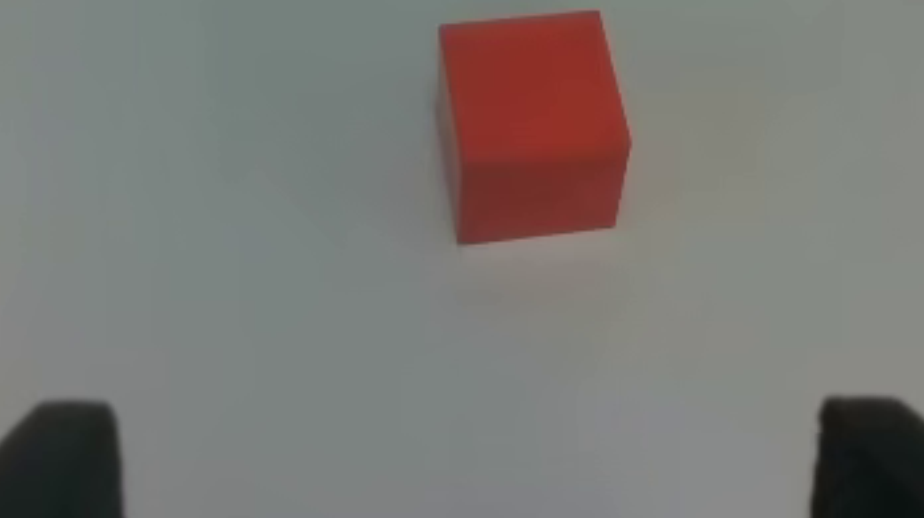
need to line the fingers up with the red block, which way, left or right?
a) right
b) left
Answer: a)
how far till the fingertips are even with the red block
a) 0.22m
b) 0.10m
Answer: a)
